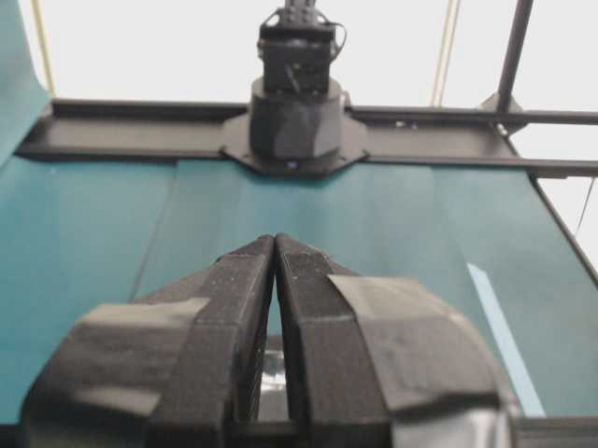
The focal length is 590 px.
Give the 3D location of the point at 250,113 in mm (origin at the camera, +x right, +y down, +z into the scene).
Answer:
(-52, -150, 835)

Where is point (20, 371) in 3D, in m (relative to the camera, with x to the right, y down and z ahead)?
(-0.223, 0.125, 0.492)

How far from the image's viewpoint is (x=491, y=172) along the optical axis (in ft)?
2.791

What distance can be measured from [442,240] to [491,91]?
58.2 centimetres

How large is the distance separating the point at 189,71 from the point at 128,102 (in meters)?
0.274

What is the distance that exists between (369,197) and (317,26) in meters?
0.227

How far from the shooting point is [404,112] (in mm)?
1001

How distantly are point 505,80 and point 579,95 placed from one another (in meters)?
0.306

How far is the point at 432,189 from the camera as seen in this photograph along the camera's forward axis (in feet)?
2.604

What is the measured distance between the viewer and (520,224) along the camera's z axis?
727 millimetres

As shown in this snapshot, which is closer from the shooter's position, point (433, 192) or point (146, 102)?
point (433, 192)

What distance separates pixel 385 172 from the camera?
836 millimetres

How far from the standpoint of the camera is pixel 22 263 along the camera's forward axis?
62.4 cm

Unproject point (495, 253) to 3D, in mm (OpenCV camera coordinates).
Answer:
(234, 37, 671)

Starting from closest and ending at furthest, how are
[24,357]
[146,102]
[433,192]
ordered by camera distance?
[24,357] < [433,192] < [146,102]

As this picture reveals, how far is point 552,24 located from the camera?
116.4 centimetres

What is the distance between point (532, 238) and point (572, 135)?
1.314 ft

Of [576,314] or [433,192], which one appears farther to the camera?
[433,192]

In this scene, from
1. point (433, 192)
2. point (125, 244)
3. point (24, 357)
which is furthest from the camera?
point (433, 192)

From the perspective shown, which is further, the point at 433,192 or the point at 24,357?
the point at 433,192

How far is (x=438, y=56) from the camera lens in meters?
1.209

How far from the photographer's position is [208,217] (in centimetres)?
71.7

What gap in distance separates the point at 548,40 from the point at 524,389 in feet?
2.969
